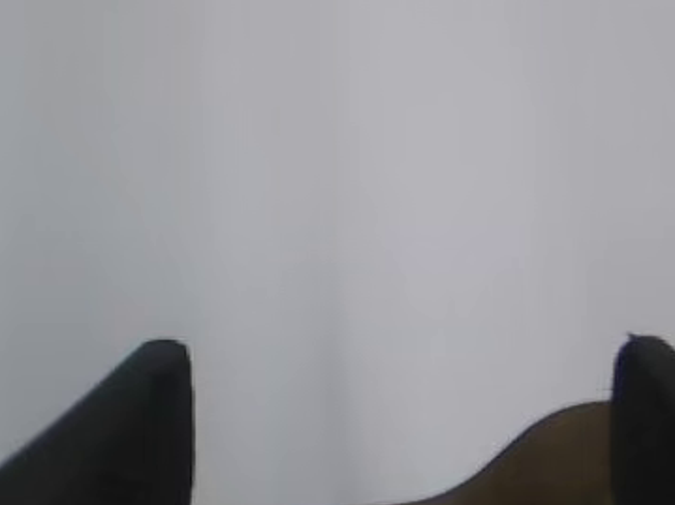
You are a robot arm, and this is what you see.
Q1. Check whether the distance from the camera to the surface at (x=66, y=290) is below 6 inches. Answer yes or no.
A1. no

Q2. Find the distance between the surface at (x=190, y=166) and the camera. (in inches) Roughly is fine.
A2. 13

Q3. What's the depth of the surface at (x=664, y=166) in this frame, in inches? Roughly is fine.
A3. 14

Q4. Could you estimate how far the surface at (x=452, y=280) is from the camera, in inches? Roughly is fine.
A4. 13

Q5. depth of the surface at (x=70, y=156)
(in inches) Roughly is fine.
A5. 13

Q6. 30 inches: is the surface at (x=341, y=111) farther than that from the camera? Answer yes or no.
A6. no

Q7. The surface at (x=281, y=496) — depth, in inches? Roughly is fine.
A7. 13

